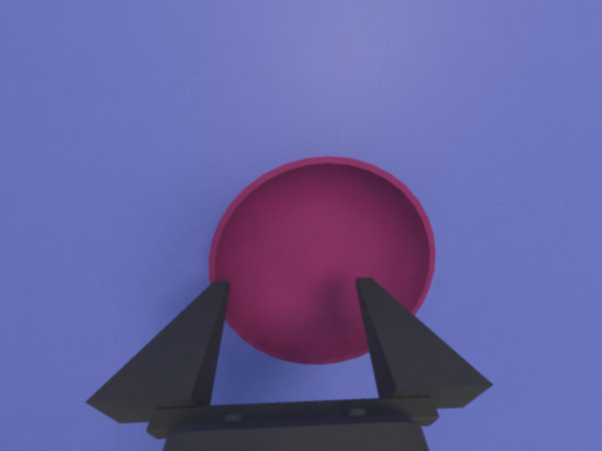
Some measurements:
Please give distance of point (500,337) from the bowl @ (318,255).
(1) 77 millimeters
(2) 585 millimeters
(3) 151 millimeters
(4) 297 millimeters
(3)
Please give distance of point (17,427) from point (289,9).
(1) 556 millimeters
(2) 314 millimeters
(3) 177 millimeters
(2)
Please give distance of point (344,194) from point (409,55).
(1) 38 millimeters
(2) 75 millimeters
(2)
Please give distance of point (466,392) from point (490,149).
(1) 126 millimeters
(2) 198 millimeters
(1)
Estimate how far from the lens the bowl @ (318,255) is.
(1) 144 millimeters
(2) 101 millimeters
(3) 204 millimeters
(4) 290 millimeters
(1)
